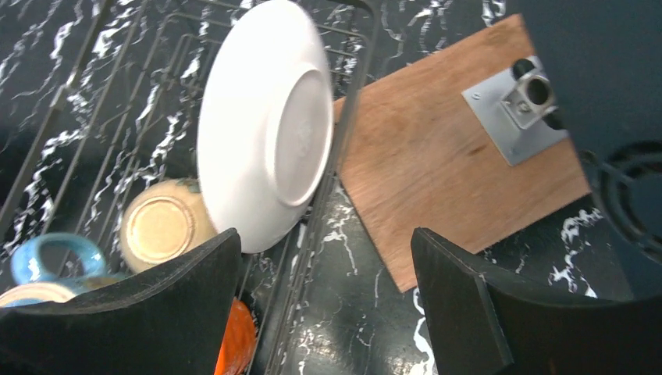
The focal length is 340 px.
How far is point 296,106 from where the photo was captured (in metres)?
0.25

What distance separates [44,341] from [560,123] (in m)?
0.40

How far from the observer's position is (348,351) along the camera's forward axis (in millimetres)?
348

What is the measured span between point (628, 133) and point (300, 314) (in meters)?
0.33

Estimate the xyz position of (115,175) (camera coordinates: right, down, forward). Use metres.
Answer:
(-0.252, -0.018, 0.390)

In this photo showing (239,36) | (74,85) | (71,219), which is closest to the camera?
(239,36)

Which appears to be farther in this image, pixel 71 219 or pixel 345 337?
pixel 71 219

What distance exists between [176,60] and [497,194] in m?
0.41

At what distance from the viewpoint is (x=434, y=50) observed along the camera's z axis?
1.359 feet

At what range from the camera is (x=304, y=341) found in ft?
1.15

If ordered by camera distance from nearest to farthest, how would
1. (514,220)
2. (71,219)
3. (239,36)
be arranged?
1. (239,36)
2. (514,220)
3. (71,219)

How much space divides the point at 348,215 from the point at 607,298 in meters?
0.29

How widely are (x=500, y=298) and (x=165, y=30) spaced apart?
1.603 feet

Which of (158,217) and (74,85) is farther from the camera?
(74,85)

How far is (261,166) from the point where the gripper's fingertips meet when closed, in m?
0.10

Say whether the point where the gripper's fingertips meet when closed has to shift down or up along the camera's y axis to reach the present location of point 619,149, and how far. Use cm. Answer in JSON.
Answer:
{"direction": "up", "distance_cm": 3.0}

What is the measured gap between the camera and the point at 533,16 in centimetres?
9.6

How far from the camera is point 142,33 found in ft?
1.40

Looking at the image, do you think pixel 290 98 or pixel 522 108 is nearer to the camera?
pixel 290 98

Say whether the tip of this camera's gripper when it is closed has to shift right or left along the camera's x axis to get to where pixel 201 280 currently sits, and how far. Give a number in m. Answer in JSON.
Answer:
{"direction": "left", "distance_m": 0.038}

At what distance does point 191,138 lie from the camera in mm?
397

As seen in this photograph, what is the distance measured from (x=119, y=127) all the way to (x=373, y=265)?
1.107 ft

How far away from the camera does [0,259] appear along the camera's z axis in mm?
373

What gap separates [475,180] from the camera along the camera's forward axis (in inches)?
14.42

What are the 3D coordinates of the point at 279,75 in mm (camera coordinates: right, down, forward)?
(-34, -76, 221)

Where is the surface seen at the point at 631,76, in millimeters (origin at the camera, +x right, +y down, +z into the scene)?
(70, -27, 79)

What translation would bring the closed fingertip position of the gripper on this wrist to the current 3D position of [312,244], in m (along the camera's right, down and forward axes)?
(-0.019, 0.039, 0.219)
